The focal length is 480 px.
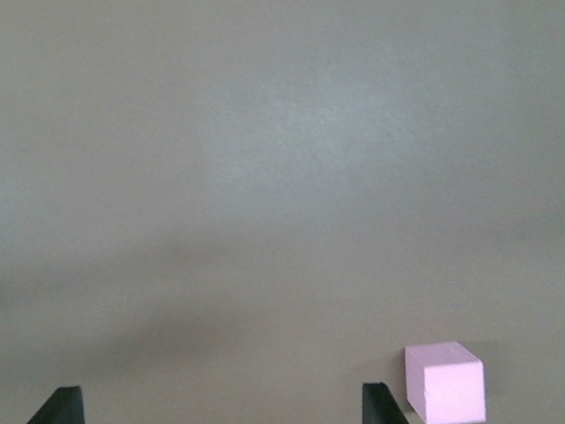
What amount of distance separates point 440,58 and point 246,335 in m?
0.363

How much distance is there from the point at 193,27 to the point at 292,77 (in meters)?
0.116

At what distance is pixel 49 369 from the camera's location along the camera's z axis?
502 mm

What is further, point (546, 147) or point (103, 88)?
point (546, 147)

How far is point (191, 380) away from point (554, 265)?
1.381 feet

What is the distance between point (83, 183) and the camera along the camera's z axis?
49.2cm

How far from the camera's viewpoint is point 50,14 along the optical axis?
478 mm

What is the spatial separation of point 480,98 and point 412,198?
0.128 m

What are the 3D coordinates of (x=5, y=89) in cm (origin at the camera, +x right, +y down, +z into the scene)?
(-29.1, -12.8, 47.9)

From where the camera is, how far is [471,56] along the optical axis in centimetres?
51.3

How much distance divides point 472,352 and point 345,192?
231 mm

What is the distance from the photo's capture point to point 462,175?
52.2 cm

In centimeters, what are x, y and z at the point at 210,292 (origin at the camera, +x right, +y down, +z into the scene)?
(-7.8, 8.8, 51.0)

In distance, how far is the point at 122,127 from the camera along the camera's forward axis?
49.1 centimetres

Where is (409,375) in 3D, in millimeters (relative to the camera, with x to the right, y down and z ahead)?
(137, 178, 518)

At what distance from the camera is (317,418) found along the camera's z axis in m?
0.528

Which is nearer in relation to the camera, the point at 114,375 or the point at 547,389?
the point at 114,375

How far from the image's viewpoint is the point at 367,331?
1.725 ft

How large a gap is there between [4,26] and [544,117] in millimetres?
581

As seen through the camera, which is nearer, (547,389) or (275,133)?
(275,133)

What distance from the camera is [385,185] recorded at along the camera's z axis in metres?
0.516
